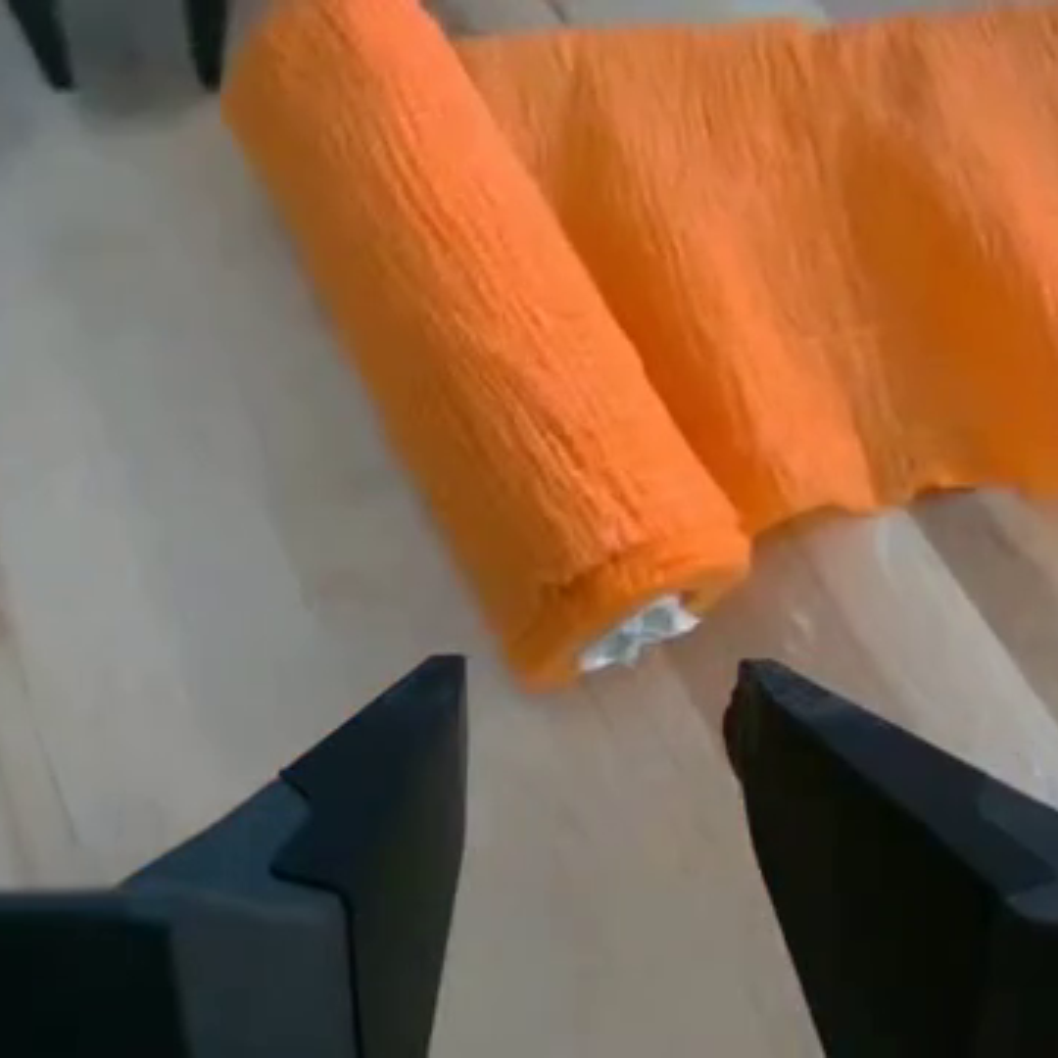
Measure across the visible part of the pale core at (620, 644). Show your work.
True span ≈ 1.7 cm
Opposite edges: (580, 666), (686, 608)
Span in the image = √((686 - 580)² + (666 - 608)²) = 121 px
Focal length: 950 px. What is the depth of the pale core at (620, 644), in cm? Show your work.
Depth = focal length · true span / span in the image = 950 · 1.7 / 121 = 13.3 cm
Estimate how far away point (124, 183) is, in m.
0.171
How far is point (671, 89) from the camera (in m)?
0.163
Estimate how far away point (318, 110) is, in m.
0.136
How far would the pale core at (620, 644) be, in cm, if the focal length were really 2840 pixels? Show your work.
Depth = focal length · true span / span in the image = 2840 · 1.7 / 121 = 39.9 cm
